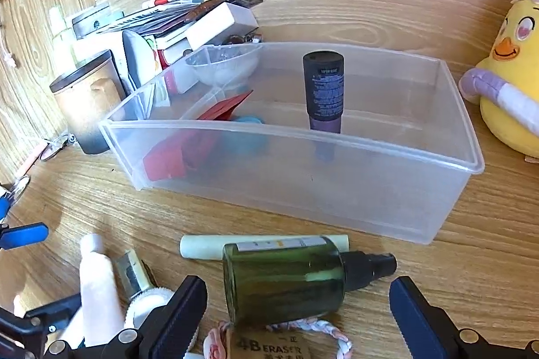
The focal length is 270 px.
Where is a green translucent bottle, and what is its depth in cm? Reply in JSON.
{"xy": [278, 280], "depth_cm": 11.5}
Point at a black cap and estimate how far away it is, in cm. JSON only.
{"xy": [364, 268], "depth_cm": 13.9}
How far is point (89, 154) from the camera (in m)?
0.28
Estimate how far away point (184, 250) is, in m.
0.17
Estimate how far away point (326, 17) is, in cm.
29.2
